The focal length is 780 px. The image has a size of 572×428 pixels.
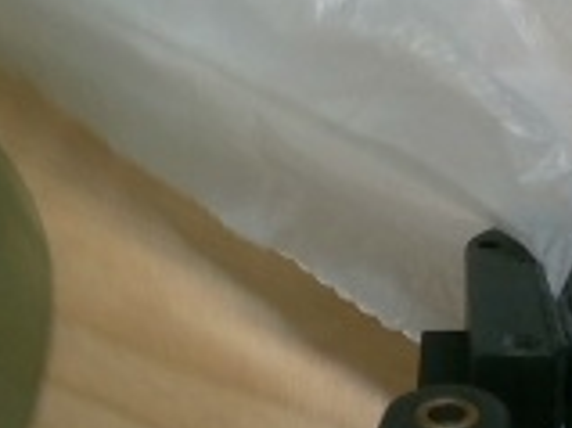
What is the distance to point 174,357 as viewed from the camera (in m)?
0.137

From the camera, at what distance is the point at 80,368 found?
14.1 centimetres

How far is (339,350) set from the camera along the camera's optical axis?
12.9 centimetres

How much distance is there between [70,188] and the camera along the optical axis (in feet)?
0.548

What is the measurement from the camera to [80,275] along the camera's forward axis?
0.505ft

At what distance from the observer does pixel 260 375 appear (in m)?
0.130

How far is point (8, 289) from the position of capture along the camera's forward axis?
5.64 inches

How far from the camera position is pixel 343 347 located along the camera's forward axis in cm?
12.9

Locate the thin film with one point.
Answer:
(570,217)

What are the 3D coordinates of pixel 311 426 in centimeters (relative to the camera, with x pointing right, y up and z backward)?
(0.4, -3.3, -12.3)
